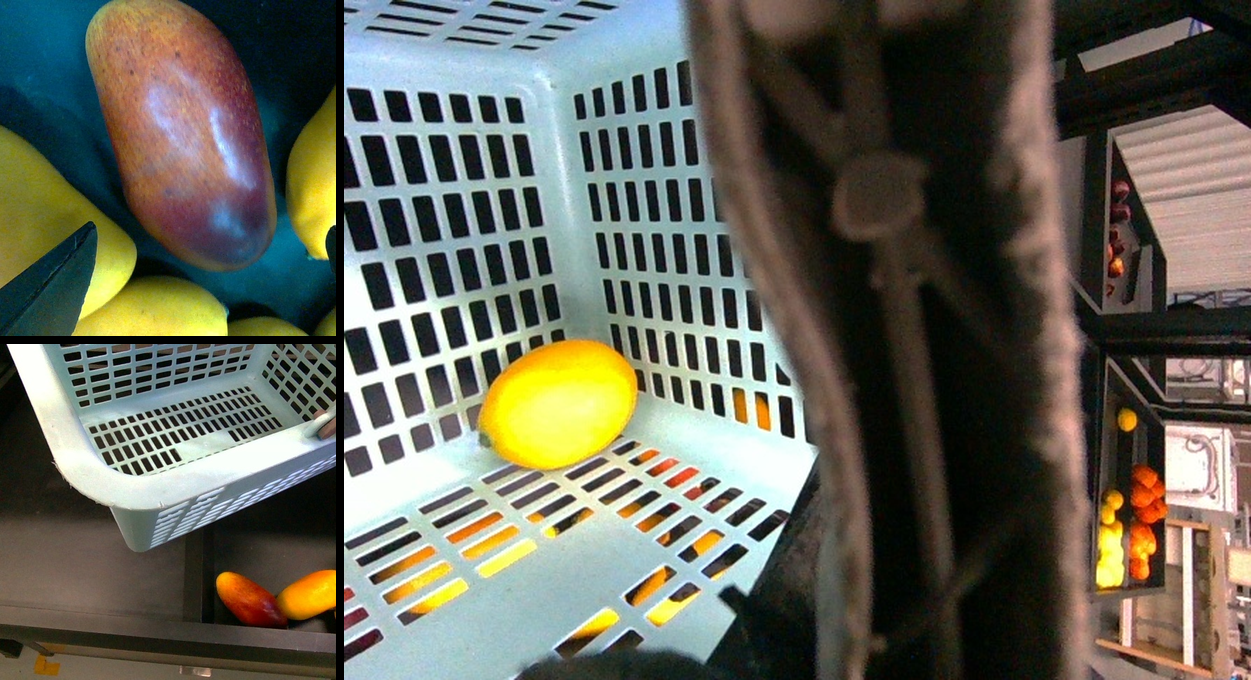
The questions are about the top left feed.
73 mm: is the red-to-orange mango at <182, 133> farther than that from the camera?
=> Yes
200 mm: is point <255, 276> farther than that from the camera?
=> No
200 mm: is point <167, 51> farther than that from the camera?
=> No
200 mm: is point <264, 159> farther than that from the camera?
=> No
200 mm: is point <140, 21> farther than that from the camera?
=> No
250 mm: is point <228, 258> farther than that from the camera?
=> No
